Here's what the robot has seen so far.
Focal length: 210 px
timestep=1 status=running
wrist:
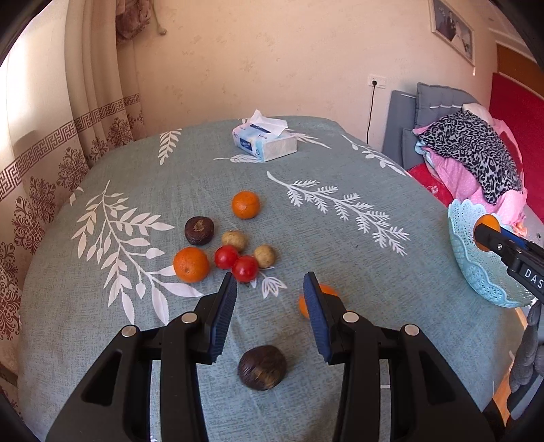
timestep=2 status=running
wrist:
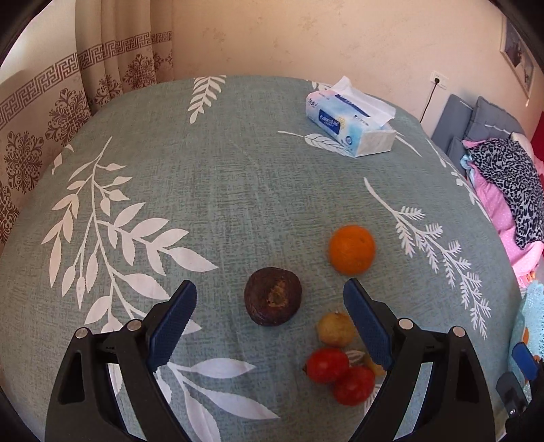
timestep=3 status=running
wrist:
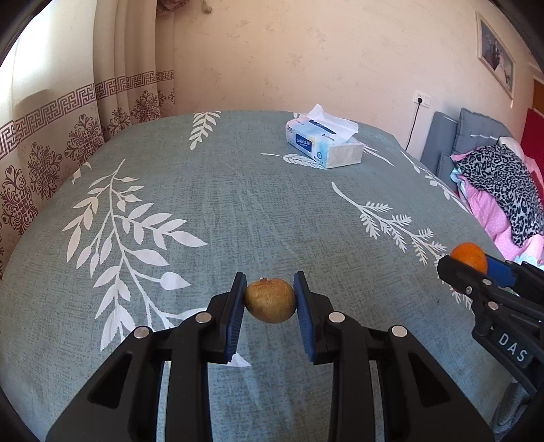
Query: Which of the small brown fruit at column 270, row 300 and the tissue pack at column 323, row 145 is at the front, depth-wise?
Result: small brown fruit
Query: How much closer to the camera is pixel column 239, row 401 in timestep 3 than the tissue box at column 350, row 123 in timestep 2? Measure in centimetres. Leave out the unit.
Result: 13.5
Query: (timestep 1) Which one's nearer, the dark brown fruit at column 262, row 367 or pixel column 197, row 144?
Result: dark brown fruit at column 262, row 367
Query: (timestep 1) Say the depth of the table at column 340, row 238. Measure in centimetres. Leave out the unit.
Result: 26.6
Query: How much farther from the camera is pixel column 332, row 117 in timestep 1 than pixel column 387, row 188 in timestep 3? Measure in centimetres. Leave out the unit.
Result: 93.5
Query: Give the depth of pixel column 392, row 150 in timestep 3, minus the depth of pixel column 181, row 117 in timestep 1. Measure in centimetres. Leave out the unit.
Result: -56.2
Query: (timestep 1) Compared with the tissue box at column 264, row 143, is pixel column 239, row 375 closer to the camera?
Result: yes
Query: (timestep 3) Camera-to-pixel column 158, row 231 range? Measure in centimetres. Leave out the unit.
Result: 20.7
